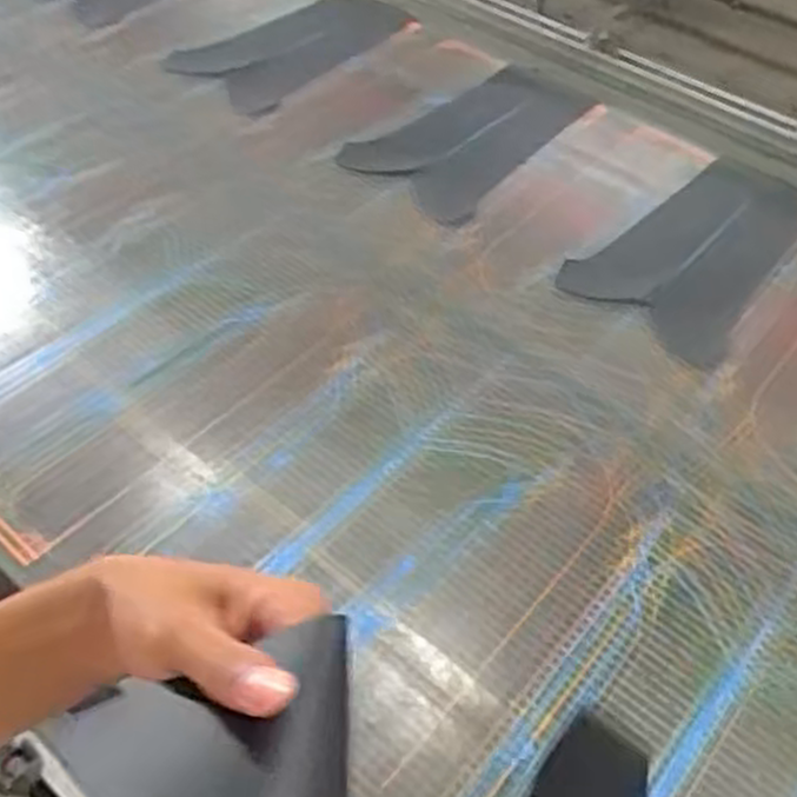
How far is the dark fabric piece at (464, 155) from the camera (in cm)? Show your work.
Endpoints: (336, 161), (592, 99)
Real span ≈ 38.5 cm
Span in the image = √((592 − 336)² + (161 − 99)²) = 263 px
Focal length ≈ 940 px
Depth = focal length × real span ÷ span in the image = 940 × 38.5 ÷ 263 = 137.6 cm
